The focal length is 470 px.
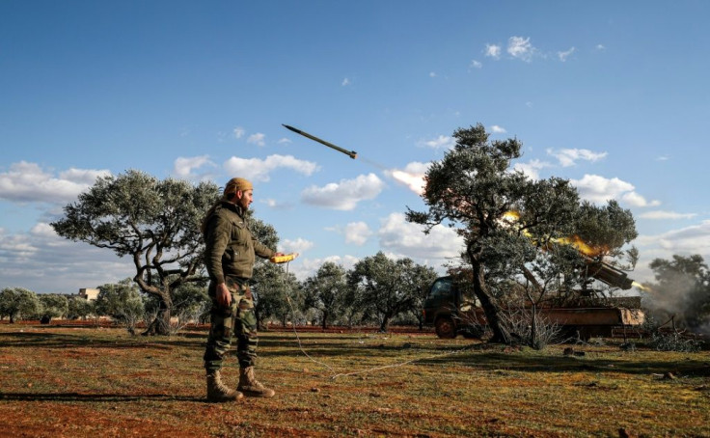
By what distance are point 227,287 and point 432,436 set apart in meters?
3.22

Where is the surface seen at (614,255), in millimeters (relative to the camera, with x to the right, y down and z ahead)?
(23395, 3267, 42094)

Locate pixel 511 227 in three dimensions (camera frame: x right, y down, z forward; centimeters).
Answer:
(598, 31, 1777)

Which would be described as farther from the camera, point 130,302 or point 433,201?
point 130,302

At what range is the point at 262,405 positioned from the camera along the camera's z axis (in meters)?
5.51

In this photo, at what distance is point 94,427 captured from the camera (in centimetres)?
433

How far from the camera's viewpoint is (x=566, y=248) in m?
15.5

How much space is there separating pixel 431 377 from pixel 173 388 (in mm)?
4342

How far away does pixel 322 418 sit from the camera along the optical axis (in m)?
4.81

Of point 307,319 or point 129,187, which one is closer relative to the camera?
point 129,187

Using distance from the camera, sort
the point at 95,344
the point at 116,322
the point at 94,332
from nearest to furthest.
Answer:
the point at 95,344 → the point at 94,332 → the point at 116,322

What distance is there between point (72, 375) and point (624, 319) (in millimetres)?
19776

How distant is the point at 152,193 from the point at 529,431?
24.0m

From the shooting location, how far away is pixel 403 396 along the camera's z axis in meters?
6.21

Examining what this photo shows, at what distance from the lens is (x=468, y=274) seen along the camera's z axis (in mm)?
23578

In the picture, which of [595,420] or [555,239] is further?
[555,239]

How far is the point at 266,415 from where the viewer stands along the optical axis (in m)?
4.99

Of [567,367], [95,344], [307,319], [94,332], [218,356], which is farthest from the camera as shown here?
[307,319]

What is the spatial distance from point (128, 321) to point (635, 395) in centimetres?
2402

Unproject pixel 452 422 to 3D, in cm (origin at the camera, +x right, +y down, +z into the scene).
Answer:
(97, 202, 464)

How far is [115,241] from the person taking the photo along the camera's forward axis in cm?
2550

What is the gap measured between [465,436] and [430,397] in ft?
7.01

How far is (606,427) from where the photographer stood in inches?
177
